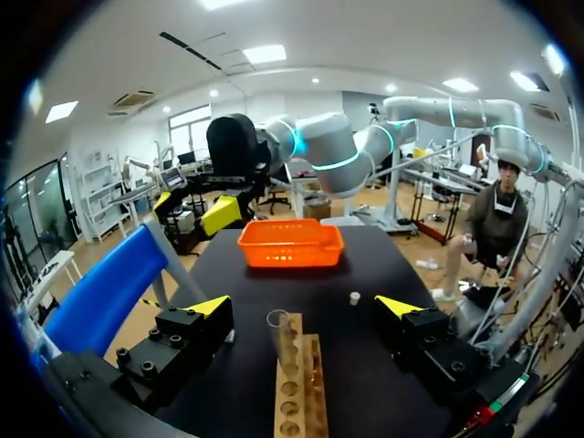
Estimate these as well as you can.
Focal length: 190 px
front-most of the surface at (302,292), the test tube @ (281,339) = The test tube @ (281,339)
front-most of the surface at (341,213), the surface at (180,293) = The surface at (180,293)
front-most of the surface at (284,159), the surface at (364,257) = The surface at (284,159)
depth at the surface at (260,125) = 0.314 m
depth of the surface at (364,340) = 0.324 m
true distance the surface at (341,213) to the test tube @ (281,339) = 2.870 m
